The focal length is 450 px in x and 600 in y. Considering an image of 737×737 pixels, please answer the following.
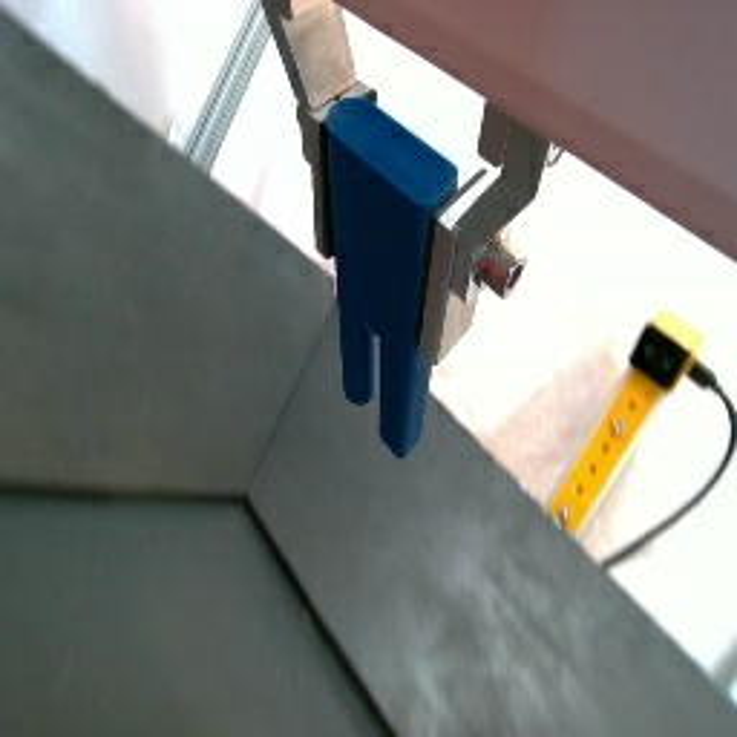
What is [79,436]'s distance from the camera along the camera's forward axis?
0.904ft

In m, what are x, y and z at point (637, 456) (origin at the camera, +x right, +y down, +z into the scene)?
(0.288, 0.066, 0.464)

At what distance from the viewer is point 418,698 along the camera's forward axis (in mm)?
311

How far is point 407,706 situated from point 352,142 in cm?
29.2

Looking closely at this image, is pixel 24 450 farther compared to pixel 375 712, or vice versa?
pixel 375 712

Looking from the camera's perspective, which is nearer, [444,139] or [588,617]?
[588,617]

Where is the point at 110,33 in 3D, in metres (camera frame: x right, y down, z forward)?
(-0.403, -0.410, 0.721)

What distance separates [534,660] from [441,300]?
0.296 meters

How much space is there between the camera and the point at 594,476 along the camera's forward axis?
43.7cm

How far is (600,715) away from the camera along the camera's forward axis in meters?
0.313

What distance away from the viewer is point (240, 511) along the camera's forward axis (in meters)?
0.389

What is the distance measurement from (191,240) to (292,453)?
0.165m

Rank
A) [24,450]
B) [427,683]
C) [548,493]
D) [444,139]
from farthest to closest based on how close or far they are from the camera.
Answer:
[444,139]
[548,493]
[427,683]
[24,450]

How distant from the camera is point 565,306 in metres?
0.496

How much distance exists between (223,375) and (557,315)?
35.8 cm

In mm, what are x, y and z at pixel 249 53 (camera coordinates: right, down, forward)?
(-201, -433, 812)

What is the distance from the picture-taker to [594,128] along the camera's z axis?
0.066 meters

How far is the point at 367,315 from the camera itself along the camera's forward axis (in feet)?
0.476

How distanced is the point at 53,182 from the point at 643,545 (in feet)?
1.796

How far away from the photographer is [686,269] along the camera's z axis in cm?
45.0

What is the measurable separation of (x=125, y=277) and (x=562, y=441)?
446 mm

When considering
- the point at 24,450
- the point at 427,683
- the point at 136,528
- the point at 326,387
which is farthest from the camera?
the point at 326,387

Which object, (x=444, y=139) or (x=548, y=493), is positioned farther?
(x=444, y=139)
